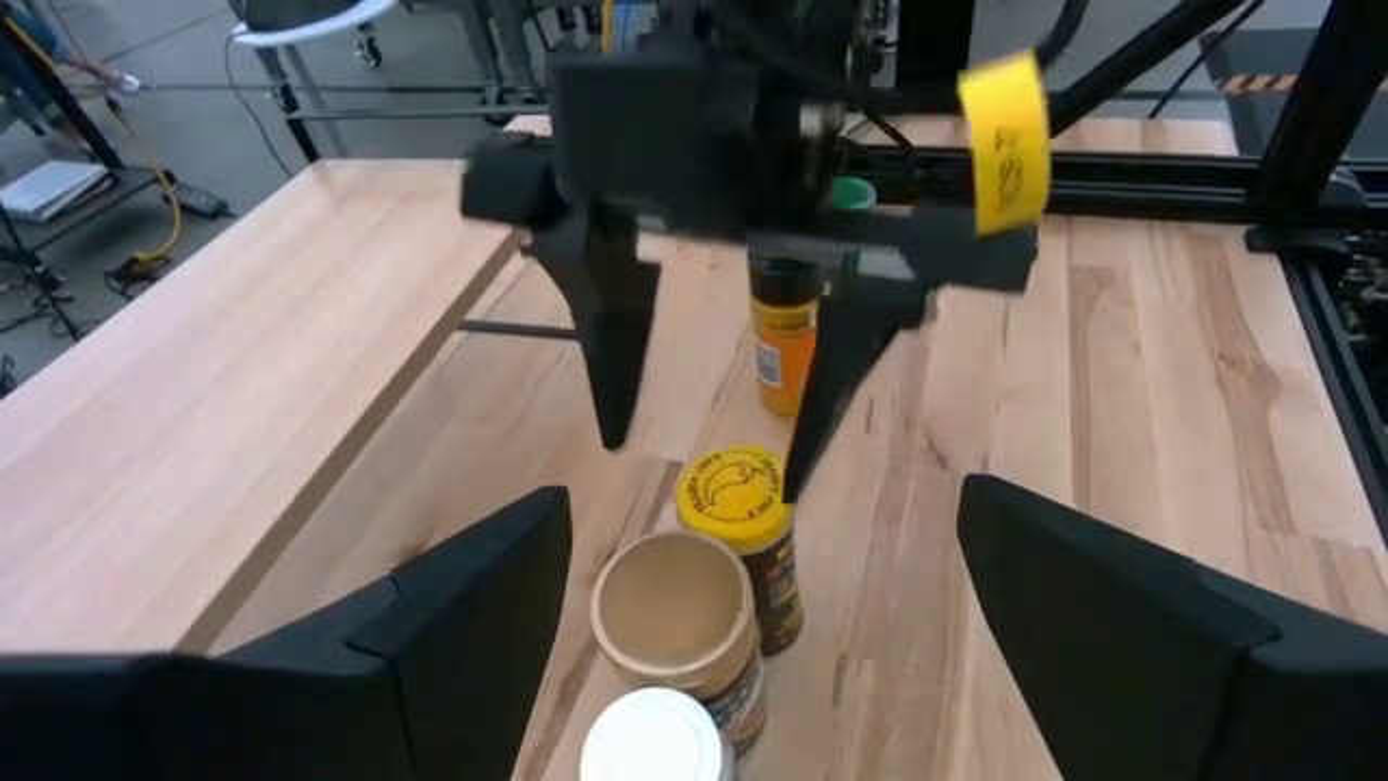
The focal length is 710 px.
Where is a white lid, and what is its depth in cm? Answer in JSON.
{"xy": [653, 740], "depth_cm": 22.0}
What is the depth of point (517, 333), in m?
0.558
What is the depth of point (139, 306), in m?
0.376
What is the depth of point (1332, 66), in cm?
45.6
